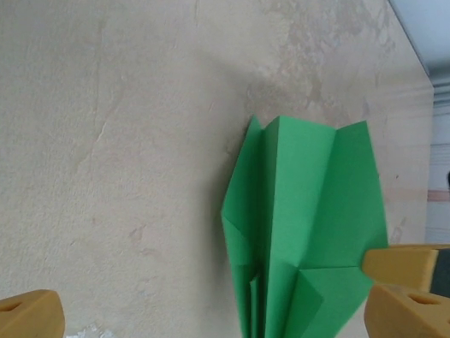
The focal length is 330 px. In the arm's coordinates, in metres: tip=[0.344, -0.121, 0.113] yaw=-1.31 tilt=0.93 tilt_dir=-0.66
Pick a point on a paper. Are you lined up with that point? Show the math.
Paper: at (303, 211)
Where the gripper would land, going straight down: (63, 255)
Offset right in the picture ≈ 0.133 m
Offset up in the picture ≈ 0.019 m
Picture right, in the arm's axes = (cos(yaw), sin(yaw)) = (cos(-1.31), sin(-1.31)) = (0.258, -0.966)
Picture up, in the arm's axes = (-sin(yaw), cos(yaw)) = (0.966, 0.258)
Move = offset right × picture right + offset up × picture up = 0.133 × (0.258, -0.966) + 0.019 × (0.966, 0.258) = (0.053, -0.124) m
Goal = tip + move = (0.344, -0.121) + (0.053, -0.124) = (0.397, -0.245) m
Length of the move = √(0.053² + (-0.124)²) = 0.135 m
Lined up (within 0.02 m)? 0.135 ≥ 0.02, so no
